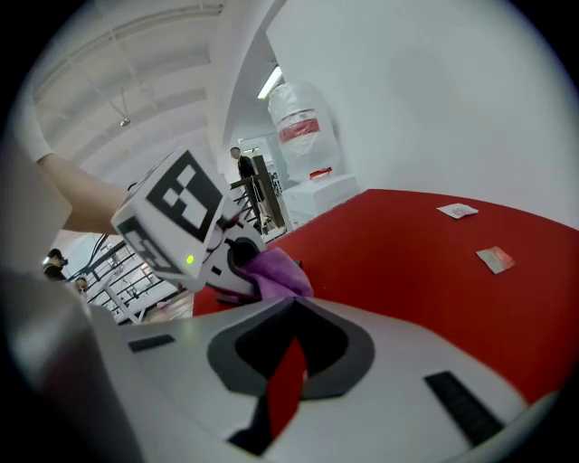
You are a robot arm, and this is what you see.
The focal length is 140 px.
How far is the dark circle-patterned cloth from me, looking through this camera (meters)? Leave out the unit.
can't see any dark circle-patterned cloth
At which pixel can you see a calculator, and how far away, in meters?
no calculator in this image
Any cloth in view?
yes
